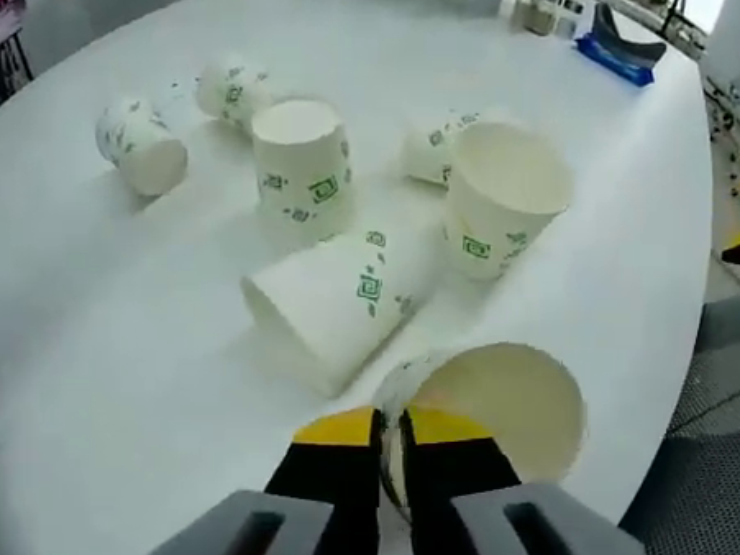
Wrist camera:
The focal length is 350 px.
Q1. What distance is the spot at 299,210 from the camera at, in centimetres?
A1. About 20.4 centimetres

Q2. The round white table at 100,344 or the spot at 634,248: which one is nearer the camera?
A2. The round white table at 100,344

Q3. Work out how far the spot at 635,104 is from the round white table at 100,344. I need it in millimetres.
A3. About 748 millimetres

